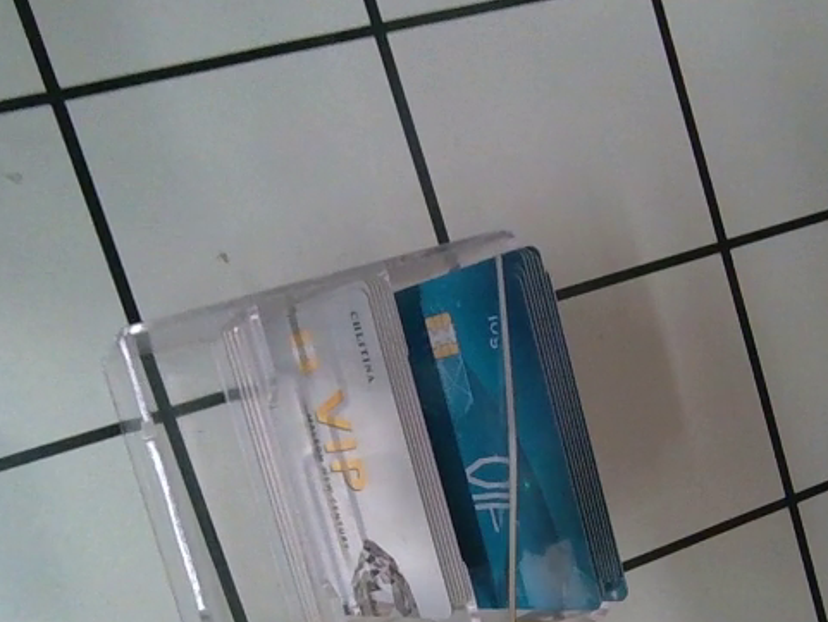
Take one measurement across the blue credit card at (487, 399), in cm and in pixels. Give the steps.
True size ≈ 8.7 cm
Endpoints: (457, 271), (539, 611)
Size in the image = √((539 − 457)² + (611 − 271)²) = 350 px
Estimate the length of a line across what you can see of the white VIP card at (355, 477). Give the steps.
True size ≈ 8.5 cm
Endpoints: (308, 300), (391, 613)
Size in the image = √((391 − 308)² + (613 − 300)²) = 324 px
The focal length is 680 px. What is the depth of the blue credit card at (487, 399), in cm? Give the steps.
Depth = focal length × true size / size in the image = 680 × 8.7 / 350 = 16.9 cm
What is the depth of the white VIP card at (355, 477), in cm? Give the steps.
Depth = focal length × true size / size in the image = 680 × 8.5 / 324 = 17.8 cm
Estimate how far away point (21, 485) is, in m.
0.202
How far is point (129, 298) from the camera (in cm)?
20.7
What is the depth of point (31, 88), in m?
0.199
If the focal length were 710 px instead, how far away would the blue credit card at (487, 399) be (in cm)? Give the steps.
Depth = focal length × true size / size in the image = 710 × 8.7 / 350 = 17.6 cm
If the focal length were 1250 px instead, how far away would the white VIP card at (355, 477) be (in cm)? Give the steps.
Depth = focal length × true size / size in the image = 1250 × 8.5 / 324 = 32.8 cm
